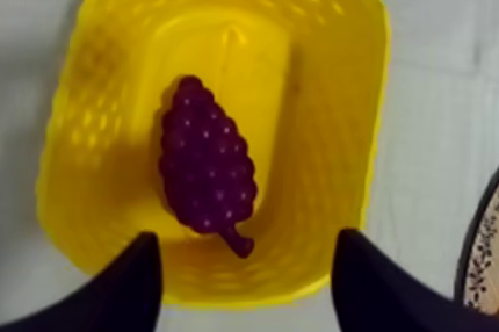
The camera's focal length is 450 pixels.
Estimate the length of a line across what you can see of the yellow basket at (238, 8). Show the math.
True size ≈ 18.9 cm
Opposite edges: (58, 90), (375, 146)
Size in pixels = √((375 − 58)² + (146 − 90)²) = 322 px
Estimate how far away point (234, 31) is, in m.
0.367
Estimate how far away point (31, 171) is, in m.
0.355
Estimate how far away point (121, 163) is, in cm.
34.9
